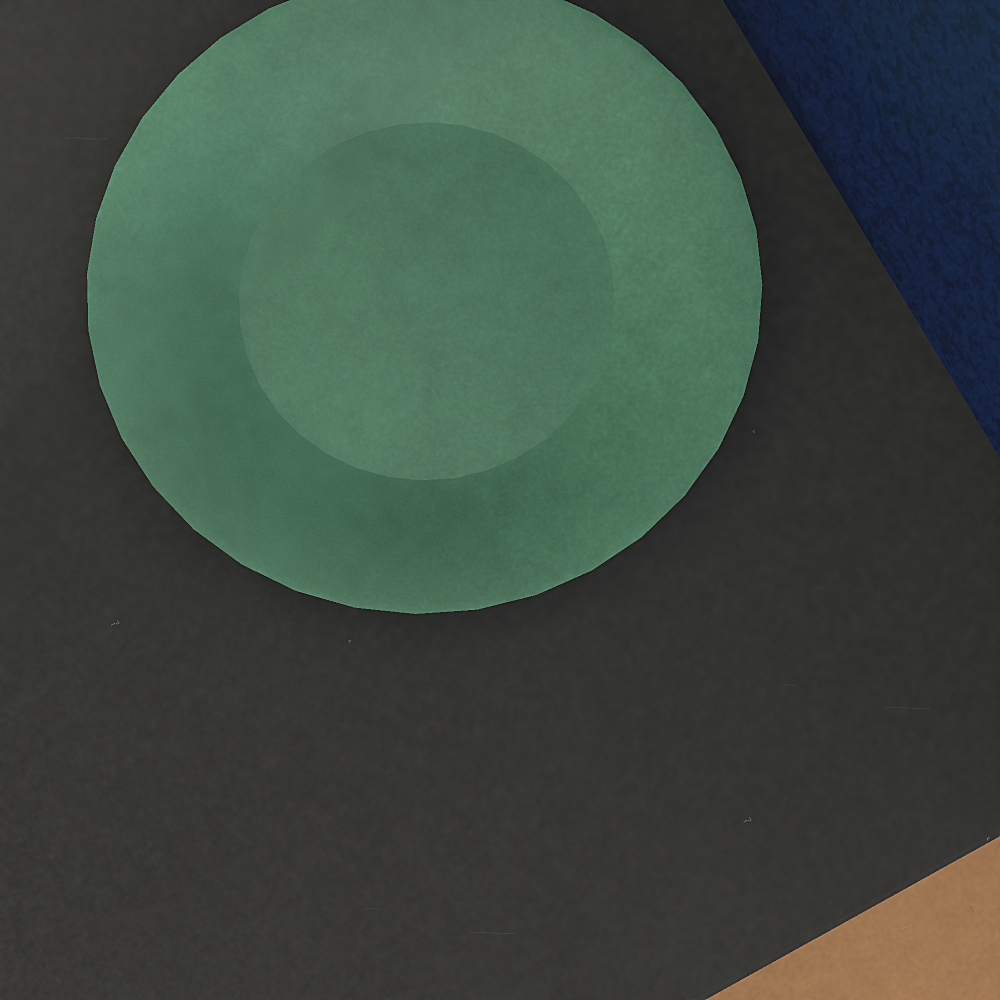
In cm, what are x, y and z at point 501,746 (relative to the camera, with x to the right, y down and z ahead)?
(0.0, 8.1, 57.8)

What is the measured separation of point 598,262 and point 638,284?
0.017 meters

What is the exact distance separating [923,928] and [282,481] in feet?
2.403

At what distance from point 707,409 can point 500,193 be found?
0.356 feet

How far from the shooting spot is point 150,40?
2.072 ft

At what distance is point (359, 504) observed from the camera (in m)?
0.586

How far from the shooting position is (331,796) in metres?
0.574

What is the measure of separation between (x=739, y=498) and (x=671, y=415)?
0.038 m

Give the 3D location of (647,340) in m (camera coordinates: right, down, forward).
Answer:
(0.050, -0.054, 0.599)

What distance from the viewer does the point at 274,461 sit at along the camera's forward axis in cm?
58.9

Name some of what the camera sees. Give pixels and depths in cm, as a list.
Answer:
- plate (424,297): 60.7 cm

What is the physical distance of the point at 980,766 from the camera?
57.7 cm

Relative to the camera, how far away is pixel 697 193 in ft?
1.973

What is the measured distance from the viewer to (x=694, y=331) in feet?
1.947

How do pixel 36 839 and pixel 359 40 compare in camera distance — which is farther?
pixel 359 40

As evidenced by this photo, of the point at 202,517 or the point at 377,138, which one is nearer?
the point at 202,517

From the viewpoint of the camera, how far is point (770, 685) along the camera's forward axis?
1.911 feet
